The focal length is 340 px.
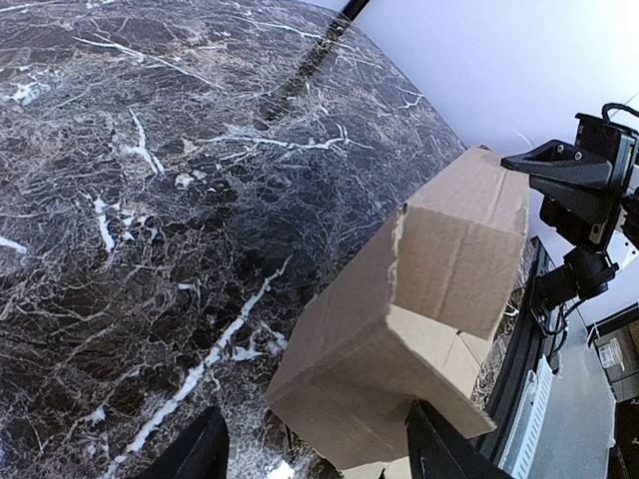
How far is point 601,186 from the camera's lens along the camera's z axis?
0.170 meters

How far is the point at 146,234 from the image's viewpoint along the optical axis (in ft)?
0.665

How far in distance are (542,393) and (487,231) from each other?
43.7 centimetres

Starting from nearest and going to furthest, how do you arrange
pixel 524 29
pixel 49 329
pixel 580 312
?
1. pixel 49 329
2. pixel 524 29
3. pixel 580 312

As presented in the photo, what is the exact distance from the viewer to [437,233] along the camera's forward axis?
0.380 ft

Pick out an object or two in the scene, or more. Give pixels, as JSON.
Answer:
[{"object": "box", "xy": [399, 339]}]

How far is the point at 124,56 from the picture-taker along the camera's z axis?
10.30 inches

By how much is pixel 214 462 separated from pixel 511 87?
0.804 meters

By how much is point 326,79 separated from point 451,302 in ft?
1.356

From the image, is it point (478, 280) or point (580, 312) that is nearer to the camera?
point (478, 280)

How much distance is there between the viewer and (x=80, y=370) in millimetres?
143

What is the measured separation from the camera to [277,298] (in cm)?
23.4

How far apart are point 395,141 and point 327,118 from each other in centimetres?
12.3

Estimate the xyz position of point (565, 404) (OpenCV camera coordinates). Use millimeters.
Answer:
(414, 266, 405)

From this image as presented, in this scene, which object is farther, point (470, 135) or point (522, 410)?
point (470, 135)

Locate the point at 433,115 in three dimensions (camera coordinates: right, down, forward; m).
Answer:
(0.250, -0.255, 0.634)

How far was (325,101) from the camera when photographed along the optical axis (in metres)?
0.409

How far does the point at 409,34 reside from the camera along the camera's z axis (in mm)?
702
